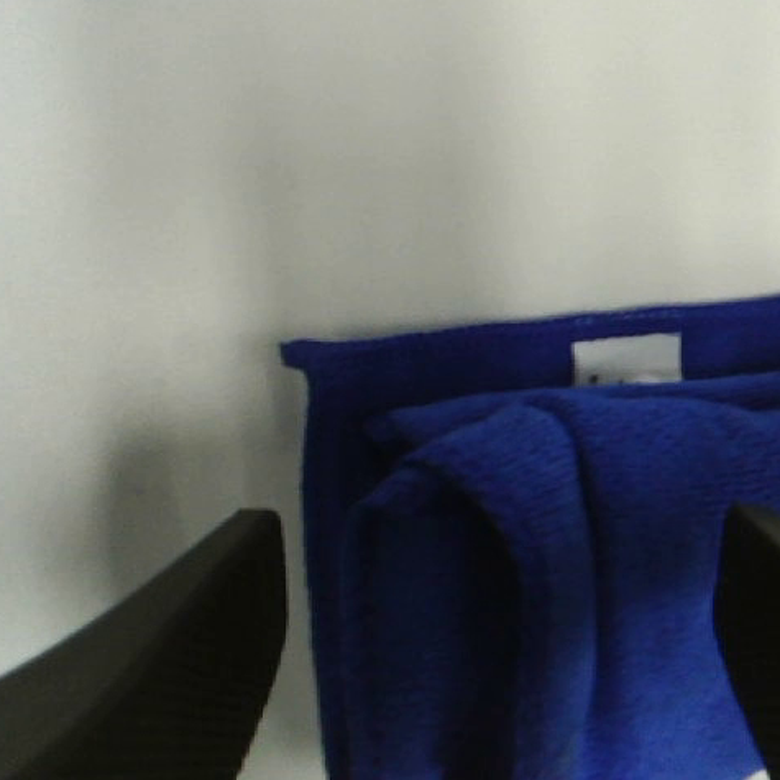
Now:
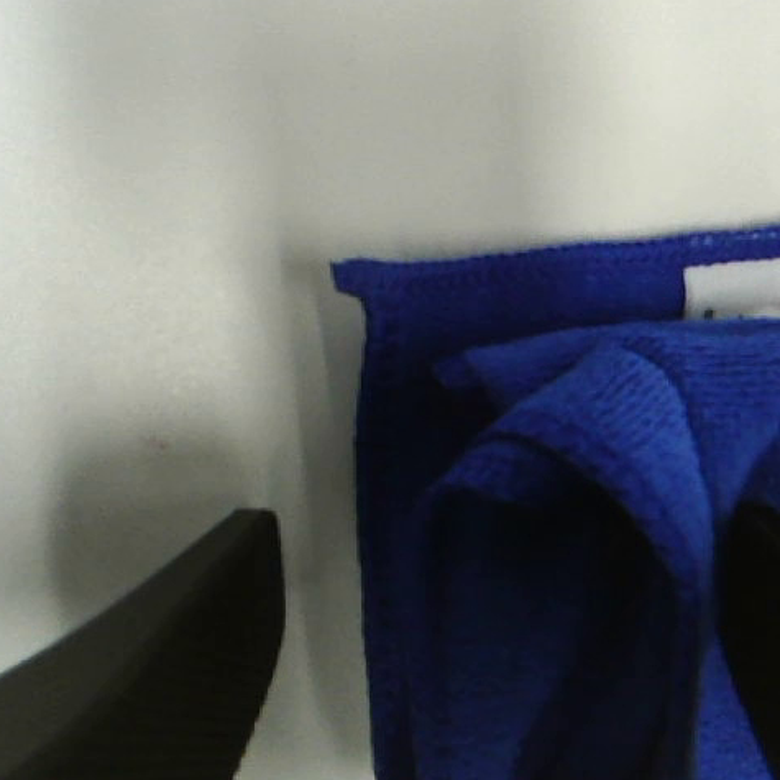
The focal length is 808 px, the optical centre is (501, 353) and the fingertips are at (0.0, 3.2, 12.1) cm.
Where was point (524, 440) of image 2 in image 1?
[432, 476]
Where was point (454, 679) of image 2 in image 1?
[380, 682]
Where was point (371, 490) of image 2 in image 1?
[315, 529]
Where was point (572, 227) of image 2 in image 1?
[482, 310]
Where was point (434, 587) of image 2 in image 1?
[364, 605]
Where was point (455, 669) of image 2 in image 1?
[384, 668]
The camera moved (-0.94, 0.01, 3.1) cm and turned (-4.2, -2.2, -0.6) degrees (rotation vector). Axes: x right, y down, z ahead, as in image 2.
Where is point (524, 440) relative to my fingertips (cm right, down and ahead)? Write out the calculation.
Match in image 1: (432, 476)
Lens distortion: small
Without the rotation = (432, 476) rotated by (4.2, 2.2, 0.6) degrees = (463, 415)
Parallax in x = 463 - 524 = -61 px
Pixels from centre = 463 - 501 = -38 px
Depth = (focal length · move right - pixels from centre · move ahead) / parallax = (808 · (-0.94) - (-38) · 3.1) / (-61) = (-759.52 - (-117.8)) / (-61) = -641.72 / (-61) = 10.5 cm
Right of the camera = (x - centre x) · depth / focal length = (524 - 501) · 10.5 / 808 = 0.3 cm
Down from the camera = (y - centre y) · depth / focal length = (440 - 353) · 10.5 / 808 = 1.1 cm
From the fingertips = (right, down, depth) - fingertips = (0.3, 1.1, 10.5) - (0.0, 3.2, 12.1) = (0.3, -2.1, -1.6) cm
If I closed now, would that point be between the fingertips? no
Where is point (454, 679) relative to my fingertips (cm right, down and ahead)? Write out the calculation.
Match in image 1: (380, 682)
Lens distortion: small
Without the rotation = (380, 682) rotated by (4.2, 2.2, 0.6) degrees = (411, 612)
Parallax in y = 612 - 679 = -67 px
Pixels from centre = 612 - 353 = 259 px
Depth = (focal length · move down - pixels from centre · move ahead) / parallax = (808 · 0.01 - 259 · 3.1) / (-67) = (8.08 - 802.9) / (-67) = -794.82 / (-67) = 11.9 cm
Right of the camera = (x - centre x) · depth / focal length = (454 - 501) · 11.9 / 808 = -0.7 cm
Down from the camera = (y - centre y) · depth / focal length = (679 - 353) · 11.9 / 808 = 4.8 cm
From the fingertips = (right, down, depth) - fingertips = (-0.7, 4.8, 11.9) - (0.0, 3.2, 12.1) = (-0.7, 1.6, -0.2) cm
If I closed now, would that point be between the fingertips? maybe
